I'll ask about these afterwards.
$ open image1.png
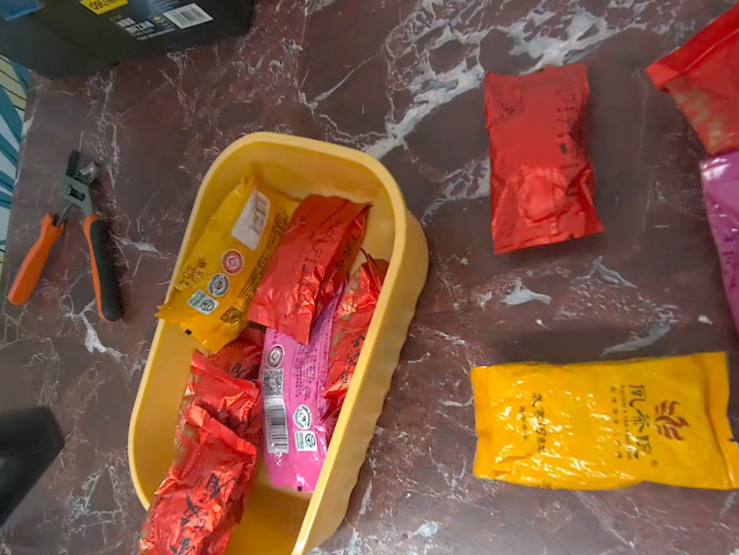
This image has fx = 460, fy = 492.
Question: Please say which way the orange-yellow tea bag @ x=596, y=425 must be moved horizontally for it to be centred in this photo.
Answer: left

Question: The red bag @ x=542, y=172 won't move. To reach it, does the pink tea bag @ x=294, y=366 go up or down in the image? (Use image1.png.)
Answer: up

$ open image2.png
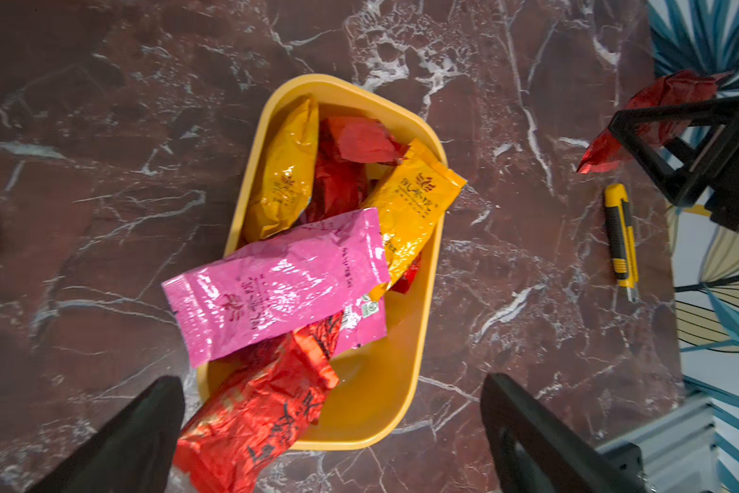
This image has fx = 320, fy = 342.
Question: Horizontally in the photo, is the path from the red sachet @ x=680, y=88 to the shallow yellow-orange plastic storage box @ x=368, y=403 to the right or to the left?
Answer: left

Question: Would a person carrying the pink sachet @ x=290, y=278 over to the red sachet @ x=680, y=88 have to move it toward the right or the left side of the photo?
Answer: right

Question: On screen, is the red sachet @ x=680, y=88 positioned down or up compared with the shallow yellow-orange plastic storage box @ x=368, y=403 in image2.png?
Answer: up

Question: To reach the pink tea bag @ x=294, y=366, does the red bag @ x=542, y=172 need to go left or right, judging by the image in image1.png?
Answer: left

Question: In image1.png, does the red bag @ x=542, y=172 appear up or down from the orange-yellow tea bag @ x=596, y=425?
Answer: up

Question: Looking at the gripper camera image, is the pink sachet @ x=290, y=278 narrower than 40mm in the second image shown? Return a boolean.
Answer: false

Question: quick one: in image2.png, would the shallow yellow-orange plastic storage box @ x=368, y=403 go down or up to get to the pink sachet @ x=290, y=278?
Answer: up

